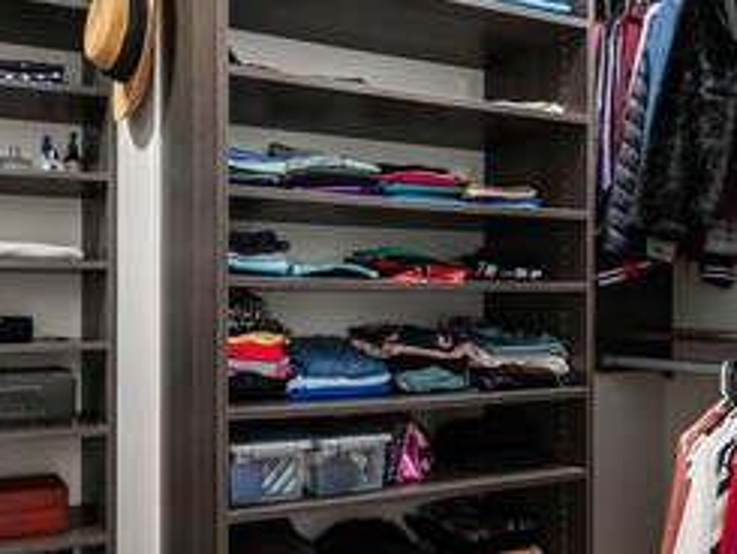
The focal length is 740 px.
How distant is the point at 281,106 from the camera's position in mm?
1910

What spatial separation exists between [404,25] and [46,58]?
1.18 meters

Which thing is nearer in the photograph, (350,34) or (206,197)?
(206,197)

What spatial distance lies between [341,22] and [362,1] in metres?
0.17

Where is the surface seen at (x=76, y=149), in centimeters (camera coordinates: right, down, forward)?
(-94, -40, 225)

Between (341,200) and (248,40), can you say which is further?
(248,40)

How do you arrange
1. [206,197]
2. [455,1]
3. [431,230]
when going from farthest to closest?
1. [431,230]
2. [455,1]
3. [206,197]

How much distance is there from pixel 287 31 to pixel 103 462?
1.38 meters

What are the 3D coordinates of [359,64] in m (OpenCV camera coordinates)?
(-0.05, -0.65, 2.32)

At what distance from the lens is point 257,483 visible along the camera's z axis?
5.40 ft

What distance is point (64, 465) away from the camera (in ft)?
7.49

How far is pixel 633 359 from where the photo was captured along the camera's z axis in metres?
2.47

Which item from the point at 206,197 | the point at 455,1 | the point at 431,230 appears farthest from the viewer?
the point at 431,230

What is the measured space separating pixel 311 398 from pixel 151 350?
44 cm

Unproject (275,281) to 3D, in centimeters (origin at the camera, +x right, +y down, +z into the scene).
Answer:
(-22, 1, 162)

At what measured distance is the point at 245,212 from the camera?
1.92 meters

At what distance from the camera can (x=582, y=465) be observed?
206 centimetres

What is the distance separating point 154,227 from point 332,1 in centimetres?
72

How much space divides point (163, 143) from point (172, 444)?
0.73 meters

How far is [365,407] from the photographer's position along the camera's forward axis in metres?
1.71

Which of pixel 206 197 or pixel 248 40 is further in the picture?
pixel 248 40

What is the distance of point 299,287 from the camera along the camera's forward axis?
1698 millimetres

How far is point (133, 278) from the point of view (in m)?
1.96
